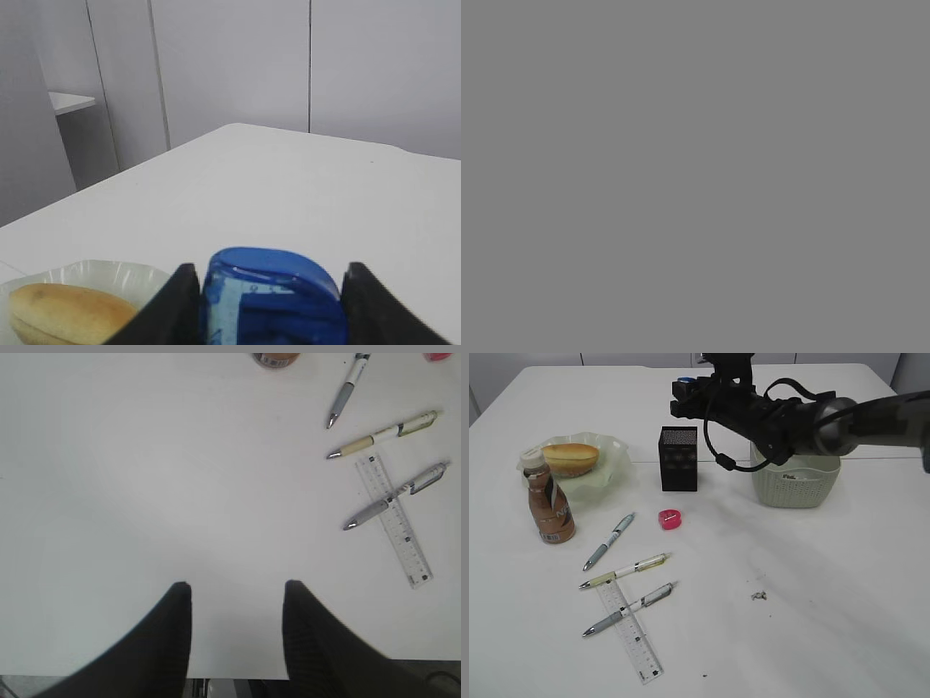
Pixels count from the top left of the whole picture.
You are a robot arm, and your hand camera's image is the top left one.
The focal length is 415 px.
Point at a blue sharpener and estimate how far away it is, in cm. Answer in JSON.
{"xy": [272, 320], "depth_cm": 10.1}
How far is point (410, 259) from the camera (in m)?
0.493
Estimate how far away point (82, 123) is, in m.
1.585
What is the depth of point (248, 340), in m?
0.101
